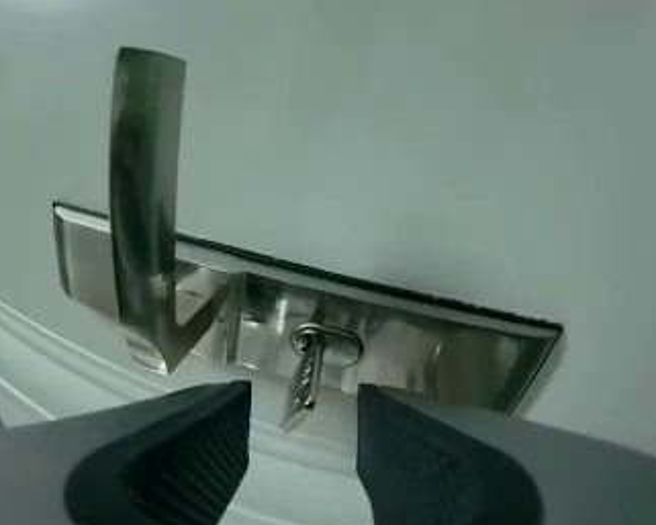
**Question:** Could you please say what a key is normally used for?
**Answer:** Locking and unlocking a lock

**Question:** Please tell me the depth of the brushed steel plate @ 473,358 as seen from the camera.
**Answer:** 16.5 cm

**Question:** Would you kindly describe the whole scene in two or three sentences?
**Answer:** A gripper with two dark, textured fingertips is facing a pale door. On the door is a shiny metal plate with a lever handle and a key in its lock. The view is tilted, so the plate runs at an angle across the picture.

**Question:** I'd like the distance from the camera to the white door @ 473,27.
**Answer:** 11.3 cm

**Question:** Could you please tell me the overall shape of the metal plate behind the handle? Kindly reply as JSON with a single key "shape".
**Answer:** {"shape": "long rectangle"}

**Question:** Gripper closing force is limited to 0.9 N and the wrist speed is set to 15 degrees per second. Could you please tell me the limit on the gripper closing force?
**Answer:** 0.9 N

